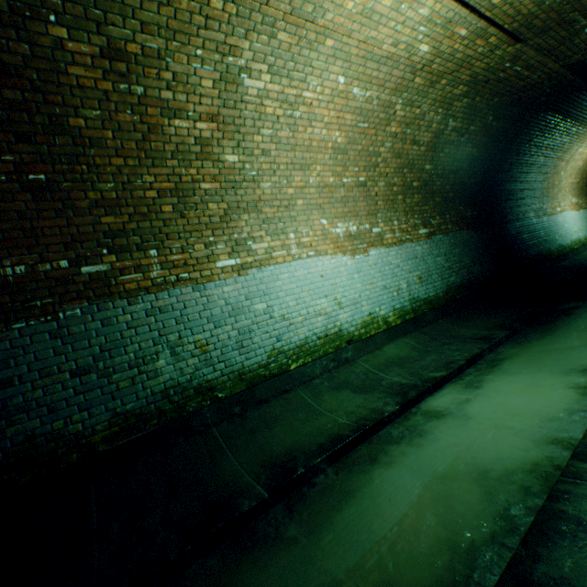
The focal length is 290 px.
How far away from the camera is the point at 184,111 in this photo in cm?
362

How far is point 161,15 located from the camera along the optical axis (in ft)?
9.55

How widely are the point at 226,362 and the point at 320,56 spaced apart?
4359 mm

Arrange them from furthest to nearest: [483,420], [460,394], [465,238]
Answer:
[465,238]
[460,394]
[483,420]

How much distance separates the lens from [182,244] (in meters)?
3.99

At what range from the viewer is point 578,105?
7.99 meters

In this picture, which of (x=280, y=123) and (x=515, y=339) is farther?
(x=515, y=339)

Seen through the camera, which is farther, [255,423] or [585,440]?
[255,423]

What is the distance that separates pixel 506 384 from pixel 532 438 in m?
1.24

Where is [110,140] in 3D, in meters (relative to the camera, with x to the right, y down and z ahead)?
(-2.09, -1.74, 3.35)

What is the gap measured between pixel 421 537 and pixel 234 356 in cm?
288

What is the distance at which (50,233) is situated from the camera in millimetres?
3225

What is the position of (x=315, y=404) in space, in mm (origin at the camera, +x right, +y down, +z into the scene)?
(302, 1497, 3943)

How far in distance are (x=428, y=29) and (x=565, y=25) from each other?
2.67 metres

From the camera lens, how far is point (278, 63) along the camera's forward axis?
380cm

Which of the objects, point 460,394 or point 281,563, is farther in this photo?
point 460,394

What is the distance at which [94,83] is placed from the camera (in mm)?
3033

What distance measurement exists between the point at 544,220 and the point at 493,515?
13474mm

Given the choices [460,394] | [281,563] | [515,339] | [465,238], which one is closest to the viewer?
[281,563]

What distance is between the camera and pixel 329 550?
1917mm

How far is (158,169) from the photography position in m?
3.73

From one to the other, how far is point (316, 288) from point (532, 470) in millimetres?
3525

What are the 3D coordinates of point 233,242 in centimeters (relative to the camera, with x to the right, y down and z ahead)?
(-90, -76, 438)
